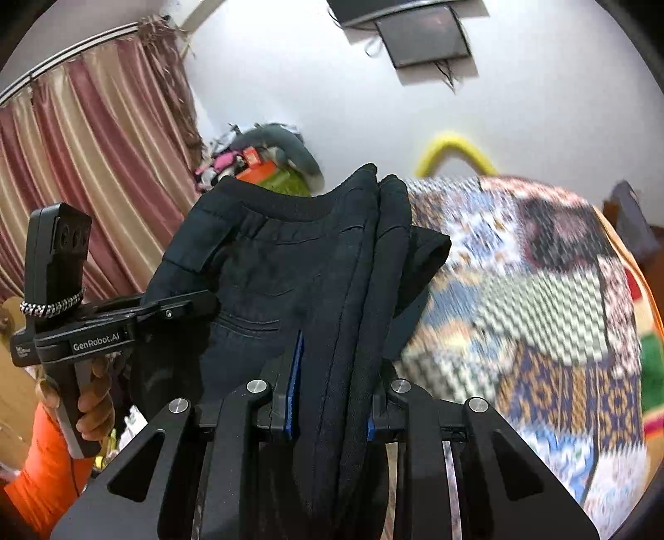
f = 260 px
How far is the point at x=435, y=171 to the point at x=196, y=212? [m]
1.42
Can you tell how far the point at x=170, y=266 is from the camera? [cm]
18
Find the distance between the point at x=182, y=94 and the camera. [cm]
140
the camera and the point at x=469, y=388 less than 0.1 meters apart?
no
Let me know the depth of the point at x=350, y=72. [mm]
1071
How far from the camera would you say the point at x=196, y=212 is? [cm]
20
